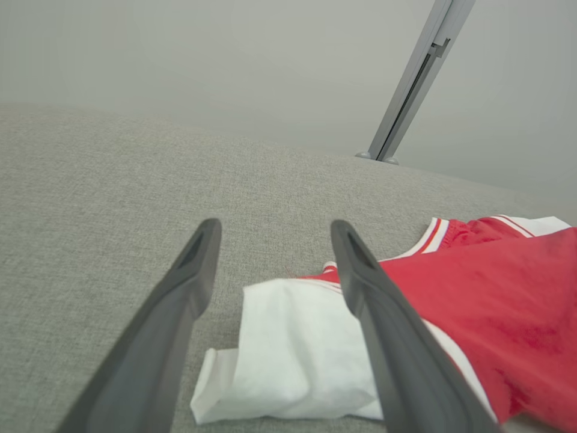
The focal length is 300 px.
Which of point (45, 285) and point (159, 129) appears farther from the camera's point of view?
point (159, 129)

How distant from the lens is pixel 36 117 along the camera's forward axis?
0.300 meters

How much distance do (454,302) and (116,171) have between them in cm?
27.2

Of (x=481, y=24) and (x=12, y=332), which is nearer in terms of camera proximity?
(x=12, y=332)

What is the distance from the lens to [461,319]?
172 millimetres

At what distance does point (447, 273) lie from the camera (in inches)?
8.01

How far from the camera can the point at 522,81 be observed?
1.889 ft

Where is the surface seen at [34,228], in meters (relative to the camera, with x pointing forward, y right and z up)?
(0.185, -0.165, -0.008)

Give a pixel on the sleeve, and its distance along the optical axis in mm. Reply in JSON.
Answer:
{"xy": [293, 349], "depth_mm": 122}

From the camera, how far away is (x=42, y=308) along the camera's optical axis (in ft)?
0.493

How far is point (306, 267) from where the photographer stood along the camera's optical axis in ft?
0.677

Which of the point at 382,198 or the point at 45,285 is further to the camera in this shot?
the point at 382,198

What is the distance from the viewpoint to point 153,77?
0.576 meters

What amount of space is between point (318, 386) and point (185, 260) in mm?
76

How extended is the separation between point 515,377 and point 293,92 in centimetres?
57.0

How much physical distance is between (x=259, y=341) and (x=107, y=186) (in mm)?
187

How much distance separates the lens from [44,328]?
144mm

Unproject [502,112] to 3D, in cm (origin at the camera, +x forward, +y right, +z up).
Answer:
(61.8, 46.3, 22.5)
